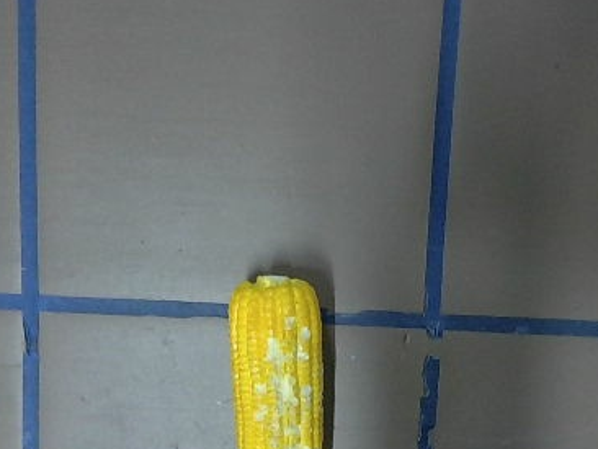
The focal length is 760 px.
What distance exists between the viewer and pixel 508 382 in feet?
1.453

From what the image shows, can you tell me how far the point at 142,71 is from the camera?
43.9cm

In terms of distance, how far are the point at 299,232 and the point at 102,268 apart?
0.387ft

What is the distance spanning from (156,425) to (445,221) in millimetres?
212

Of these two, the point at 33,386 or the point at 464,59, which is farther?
the point at 33,386

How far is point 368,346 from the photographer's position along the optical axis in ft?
1.462

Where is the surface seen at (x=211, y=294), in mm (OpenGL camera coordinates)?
(-51, -42, -448)

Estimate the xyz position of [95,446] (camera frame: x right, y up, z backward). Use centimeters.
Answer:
(-12.3, -13.5, -45.9)

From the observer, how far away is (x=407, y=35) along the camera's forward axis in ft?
1.408

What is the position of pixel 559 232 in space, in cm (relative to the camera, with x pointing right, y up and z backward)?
(15.1, -0.5, -43.4)

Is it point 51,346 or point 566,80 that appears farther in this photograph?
point 51,346

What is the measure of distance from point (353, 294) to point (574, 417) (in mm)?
153

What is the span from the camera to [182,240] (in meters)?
0.446

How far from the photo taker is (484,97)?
430mm

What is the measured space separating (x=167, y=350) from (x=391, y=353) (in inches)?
5.24

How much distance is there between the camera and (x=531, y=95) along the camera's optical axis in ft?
1.404

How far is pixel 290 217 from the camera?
17.39 inches

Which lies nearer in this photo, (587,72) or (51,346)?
(587,72)

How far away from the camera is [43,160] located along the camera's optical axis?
0.446 meters

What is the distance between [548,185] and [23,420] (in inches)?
13.43
